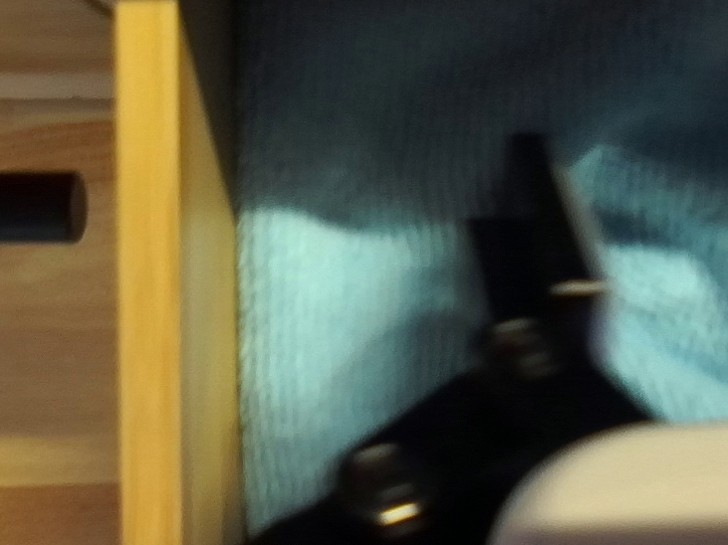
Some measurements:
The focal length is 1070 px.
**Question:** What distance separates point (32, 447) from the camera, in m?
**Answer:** 0.267 m

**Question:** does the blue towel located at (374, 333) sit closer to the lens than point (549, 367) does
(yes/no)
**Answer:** no

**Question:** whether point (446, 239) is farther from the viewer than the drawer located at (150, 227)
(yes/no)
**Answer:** yes

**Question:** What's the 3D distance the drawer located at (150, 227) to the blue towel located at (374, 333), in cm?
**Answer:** 5.3 cm

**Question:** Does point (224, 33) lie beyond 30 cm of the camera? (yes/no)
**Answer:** no

